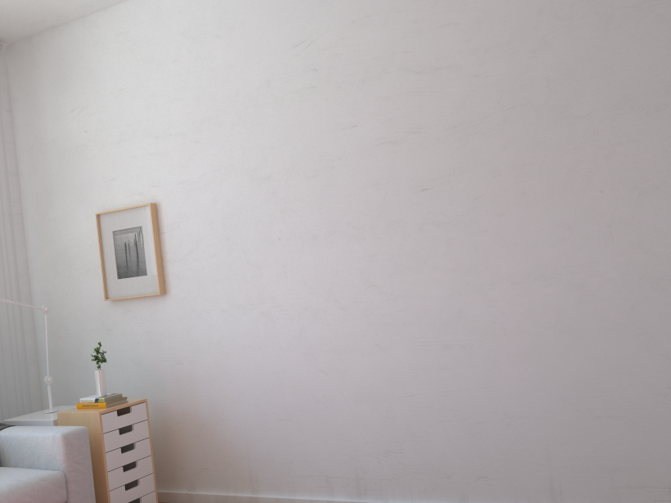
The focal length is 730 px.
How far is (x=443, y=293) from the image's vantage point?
133 inches

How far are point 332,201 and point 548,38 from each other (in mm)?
1244

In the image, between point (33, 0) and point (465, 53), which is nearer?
point (465, 53)

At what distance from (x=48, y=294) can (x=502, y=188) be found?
295 cm

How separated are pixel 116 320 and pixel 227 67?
1626 mm

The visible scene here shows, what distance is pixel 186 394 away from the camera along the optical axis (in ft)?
13.4

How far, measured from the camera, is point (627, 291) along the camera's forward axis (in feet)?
9.85

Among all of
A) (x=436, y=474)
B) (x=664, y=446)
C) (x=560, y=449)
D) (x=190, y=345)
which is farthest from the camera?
(x=190, y=345)

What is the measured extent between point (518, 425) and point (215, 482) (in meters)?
1.75

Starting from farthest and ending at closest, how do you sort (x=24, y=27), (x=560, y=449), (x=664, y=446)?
(x=24, y=27), (x=560, y=449), (x=664, y=446)

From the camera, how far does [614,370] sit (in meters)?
3.03

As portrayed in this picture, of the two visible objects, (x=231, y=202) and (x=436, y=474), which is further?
(x=231, y=202)

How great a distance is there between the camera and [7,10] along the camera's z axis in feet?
13.7

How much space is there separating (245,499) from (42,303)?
1864mm

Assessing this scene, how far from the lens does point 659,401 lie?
295 cm

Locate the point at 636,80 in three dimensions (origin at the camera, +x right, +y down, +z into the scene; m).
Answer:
(1.23, -0.70, 2.98)

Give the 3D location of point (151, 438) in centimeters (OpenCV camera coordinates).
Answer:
(-107, 110, 421)

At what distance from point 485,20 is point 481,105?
0.37 m

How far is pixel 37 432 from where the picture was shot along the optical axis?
347 centimetres

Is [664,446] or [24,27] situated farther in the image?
[24,27]

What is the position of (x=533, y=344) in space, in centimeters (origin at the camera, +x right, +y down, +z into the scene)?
(87, 41, 318)

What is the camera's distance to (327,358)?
3.66 m

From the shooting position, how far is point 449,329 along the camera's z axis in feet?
11.0
